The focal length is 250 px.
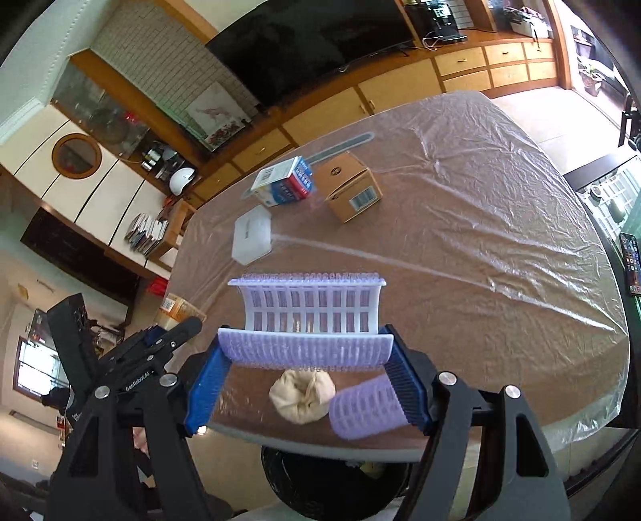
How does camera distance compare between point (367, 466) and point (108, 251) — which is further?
point (108, 251)

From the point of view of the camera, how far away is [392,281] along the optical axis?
210 millimetres

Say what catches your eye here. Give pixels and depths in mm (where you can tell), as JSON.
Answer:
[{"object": "lilac ribbed plastic clip", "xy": [309, 321], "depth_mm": 120}, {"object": "beige crumpled wad", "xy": [303, 397], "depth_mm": 180}, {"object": "lilac hair roller", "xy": [367, 409], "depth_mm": 140}, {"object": "phone", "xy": [631, 265]}, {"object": "black trash bin", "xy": [321, 481], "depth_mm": 316}]

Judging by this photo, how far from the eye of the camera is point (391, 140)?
29.6 cm

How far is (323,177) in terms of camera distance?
25.8cm

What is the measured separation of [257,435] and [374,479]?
0.291 meters

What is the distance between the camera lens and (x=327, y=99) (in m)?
1.307

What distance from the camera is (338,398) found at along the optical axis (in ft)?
0.521

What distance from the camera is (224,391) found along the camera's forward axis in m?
0.255

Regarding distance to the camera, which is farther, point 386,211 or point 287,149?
point 287,149

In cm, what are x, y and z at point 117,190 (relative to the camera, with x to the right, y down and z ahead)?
(-170.2, -72.3, 162.3)

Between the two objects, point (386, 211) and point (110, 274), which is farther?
point (110, 274)

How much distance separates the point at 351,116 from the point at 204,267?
4.993 feet

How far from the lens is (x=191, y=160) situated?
73.90 inches

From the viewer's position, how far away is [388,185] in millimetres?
262

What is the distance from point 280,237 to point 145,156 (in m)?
2.391

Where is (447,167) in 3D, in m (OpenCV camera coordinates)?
(0.154, -0.115, 0.227)

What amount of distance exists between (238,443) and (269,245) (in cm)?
125.6
